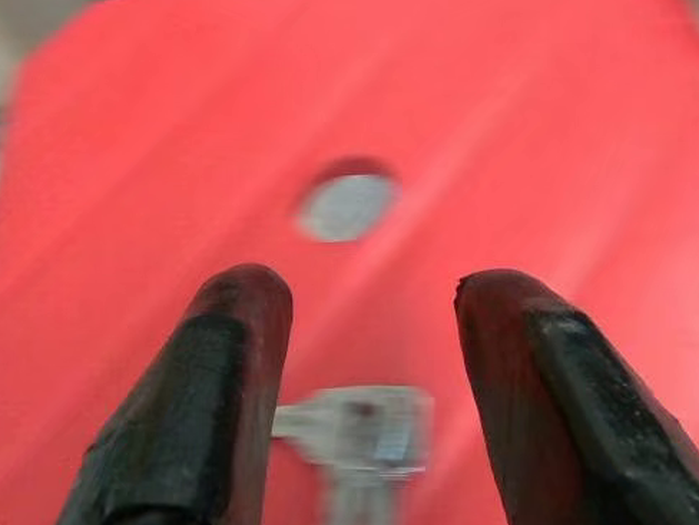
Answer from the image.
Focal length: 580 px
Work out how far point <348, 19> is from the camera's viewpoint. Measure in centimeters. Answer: 21.6
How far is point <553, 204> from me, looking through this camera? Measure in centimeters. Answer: 16.4
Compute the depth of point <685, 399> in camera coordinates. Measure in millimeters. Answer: 132
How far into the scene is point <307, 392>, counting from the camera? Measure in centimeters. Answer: 14.9
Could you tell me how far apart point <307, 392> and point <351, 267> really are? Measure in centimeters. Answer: 3.8
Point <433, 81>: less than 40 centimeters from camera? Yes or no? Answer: Yes
